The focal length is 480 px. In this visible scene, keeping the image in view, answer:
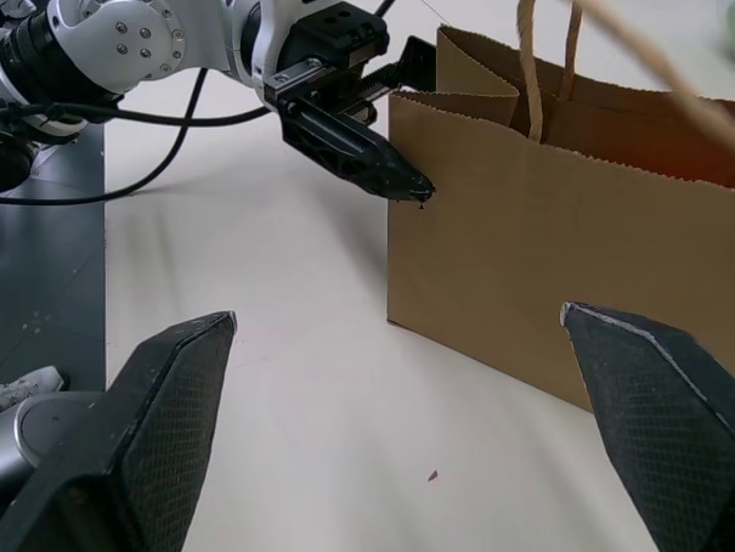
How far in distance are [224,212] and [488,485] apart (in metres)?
0.26

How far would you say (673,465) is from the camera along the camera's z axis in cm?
6.9

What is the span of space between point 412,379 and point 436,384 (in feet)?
0.04

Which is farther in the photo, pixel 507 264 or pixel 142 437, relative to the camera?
pixel 507 264

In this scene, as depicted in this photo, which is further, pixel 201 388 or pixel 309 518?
pixel 309 518

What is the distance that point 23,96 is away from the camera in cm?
27.3

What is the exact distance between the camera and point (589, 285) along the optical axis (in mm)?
195

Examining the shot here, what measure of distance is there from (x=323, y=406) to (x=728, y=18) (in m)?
0.49

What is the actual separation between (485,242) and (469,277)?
0.03 m

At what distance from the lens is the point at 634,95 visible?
0.644 feet

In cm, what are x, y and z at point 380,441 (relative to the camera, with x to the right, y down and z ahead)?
(0.7, 8.6, 24.9)

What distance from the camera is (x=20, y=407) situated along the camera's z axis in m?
0.36

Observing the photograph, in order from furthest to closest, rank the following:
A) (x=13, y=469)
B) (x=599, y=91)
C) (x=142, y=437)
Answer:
1. (x=13, y=469)
2. (x=599, y=91)
3. (x=142, y=437)

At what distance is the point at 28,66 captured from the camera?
26.2cm

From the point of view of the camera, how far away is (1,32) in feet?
0.89

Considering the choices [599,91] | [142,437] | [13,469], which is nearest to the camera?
[142,437]

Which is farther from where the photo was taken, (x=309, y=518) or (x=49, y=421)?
(x=49, y=421)

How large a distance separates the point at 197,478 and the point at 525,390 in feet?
0.71

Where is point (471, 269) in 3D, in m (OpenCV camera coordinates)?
(0.049, -0.003, 0.226)

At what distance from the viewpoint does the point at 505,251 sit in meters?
0.21

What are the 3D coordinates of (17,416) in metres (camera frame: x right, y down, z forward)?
(-0.265, 0.106, 0.353)

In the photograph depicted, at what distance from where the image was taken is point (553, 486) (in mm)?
232

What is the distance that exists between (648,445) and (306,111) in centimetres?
19.0
